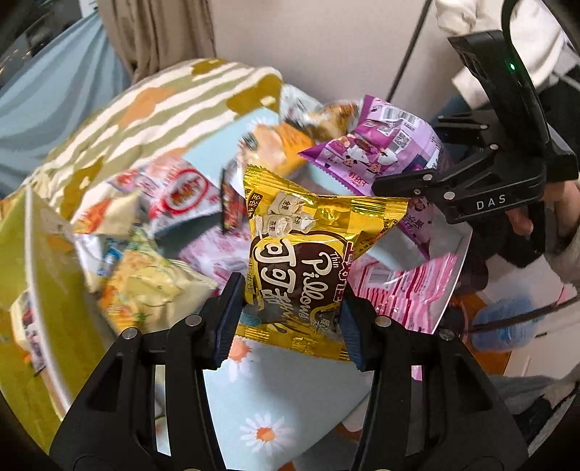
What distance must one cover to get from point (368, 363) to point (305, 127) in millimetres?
250

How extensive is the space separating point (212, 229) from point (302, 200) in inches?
5.67

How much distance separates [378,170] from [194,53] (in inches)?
59.48

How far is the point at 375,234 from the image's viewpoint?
0.094m

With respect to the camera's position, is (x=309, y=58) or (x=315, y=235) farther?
(x=309, y=58)

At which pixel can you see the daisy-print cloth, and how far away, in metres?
(268,409), 0.161 metres

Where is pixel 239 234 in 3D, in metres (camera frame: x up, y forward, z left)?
(-0.011, 0.222, 0.051)

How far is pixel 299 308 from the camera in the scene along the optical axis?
0.332 ft

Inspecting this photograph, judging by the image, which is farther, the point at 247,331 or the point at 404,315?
the point at 404,315

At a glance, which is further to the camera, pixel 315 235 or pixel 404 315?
pixel 404 315

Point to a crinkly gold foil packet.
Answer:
(308, 261)

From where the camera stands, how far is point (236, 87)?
2.345ft

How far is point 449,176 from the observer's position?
0.121 metres

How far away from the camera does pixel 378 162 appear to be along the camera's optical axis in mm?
155

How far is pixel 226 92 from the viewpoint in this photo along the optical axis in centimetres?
70.5

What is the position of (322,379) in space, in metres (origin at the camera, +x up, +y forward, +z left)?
(-0.154, 0.178, -0.033)

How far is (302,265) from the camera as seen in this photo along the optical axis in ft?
0.308

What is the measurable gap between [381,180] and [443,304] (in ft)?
0.477

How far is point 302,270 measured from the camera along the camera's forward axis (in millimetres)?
94
